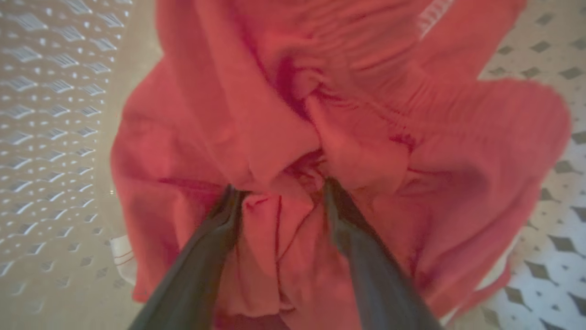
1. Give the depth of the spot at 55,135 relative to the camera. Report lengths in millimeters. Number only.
102
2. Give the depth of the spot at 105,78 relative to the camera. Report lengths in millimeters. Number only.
111
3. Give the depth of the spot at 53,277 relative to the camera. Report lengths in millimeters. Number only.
121
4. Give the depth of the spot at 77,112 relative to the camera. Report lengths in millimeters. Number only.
107
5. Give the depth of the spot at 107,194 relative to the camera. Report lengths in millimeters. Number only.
147
